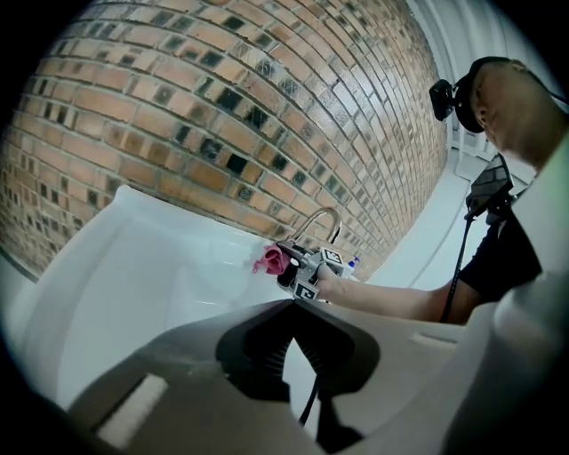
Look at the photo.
Input: From the camera, how far is pixel <228, 183> (meters)?
Output: 0.331 meters
Input: What distance separates the cloth at <268, 260> from the camera (meters)?
Output: 0.353 meters
Input: Pixel <410, 249> — depth (meters)?
Output: 1.098 meters
